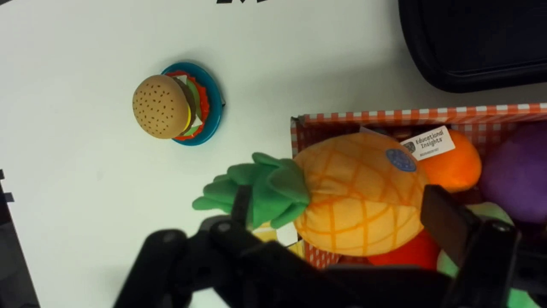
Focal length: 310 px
Question: Does the burger toy span more than 3.8 cm in width?
Answer: Yes

Question: quick one: in the image, would the box at x=316, y=128 go down or up to get to the pineapple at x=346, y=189?
Answer: Down

Question: Horizontal direction for moving the burger toy to the box at x=316, y=128? (left/right)
Answer: Right

Question: Against the pineapple, is the burger toy farther from or nearer to the camera? Reply farther or closer.
Answer: Farther

Question: Which vertical direction in the frame gets the pineapple over to the burger toy?
Answer: Up

Question: Horizontally in the photo, is the path from the pineapple to the burger toy to the right or to the left?
Answer: Left

